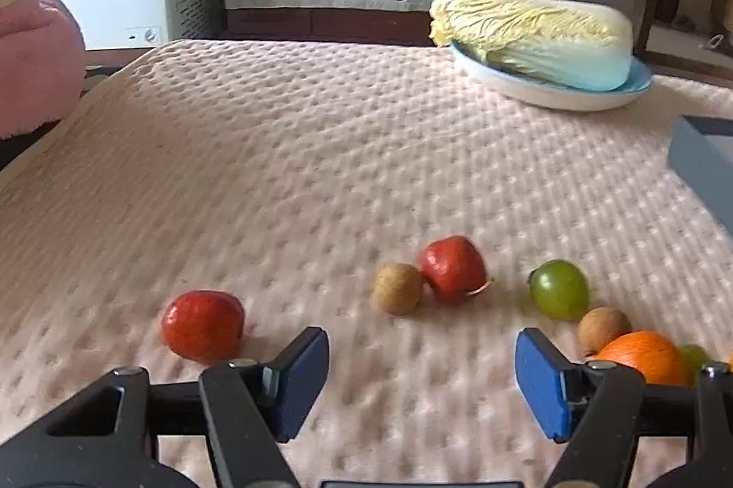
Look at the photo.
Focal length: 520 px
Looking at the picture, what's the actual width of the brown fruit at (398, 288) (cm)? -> 2.3
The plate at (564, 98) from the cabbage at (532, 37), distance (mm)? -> 74
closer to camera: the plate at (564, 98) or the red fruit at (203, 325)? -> red fruit
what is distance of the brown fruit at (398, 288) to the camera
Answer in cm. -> 23.2
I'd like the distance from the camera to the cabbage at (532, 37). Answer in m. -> 0.453
